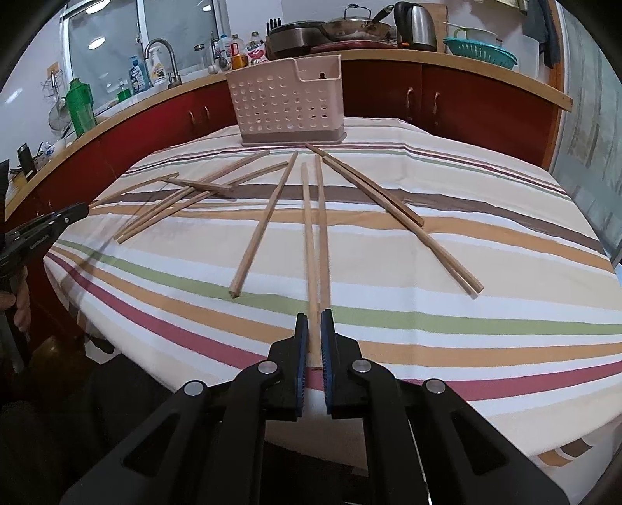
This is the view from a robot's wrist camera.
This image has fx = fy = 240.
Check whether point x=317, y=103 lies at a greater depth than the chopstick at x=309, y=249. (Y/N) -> Y
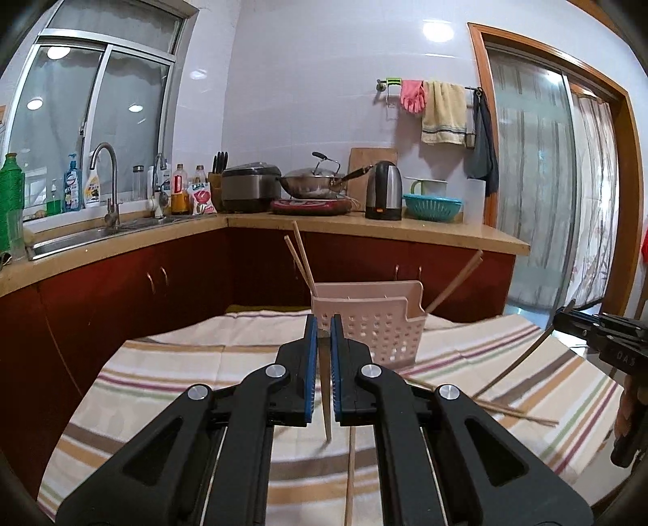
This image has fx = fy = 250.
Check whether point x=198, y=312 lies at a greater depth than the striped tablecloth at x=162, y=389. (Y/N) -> Y
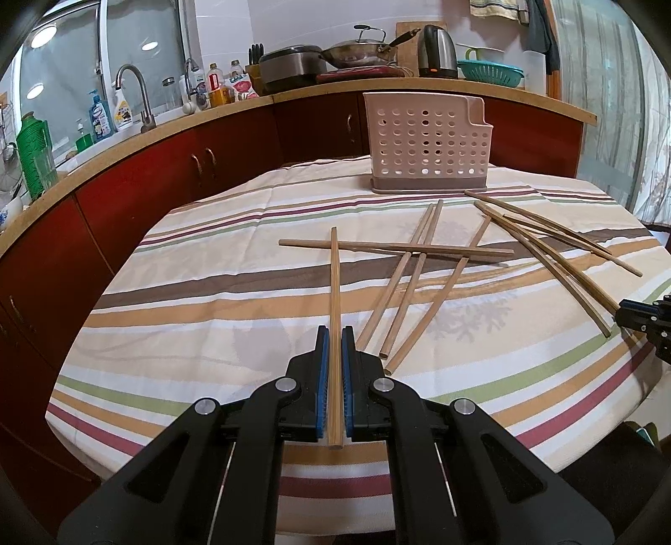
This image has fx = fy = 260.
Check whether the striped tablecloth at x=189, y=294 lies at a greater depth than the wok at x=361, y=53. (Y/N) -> N
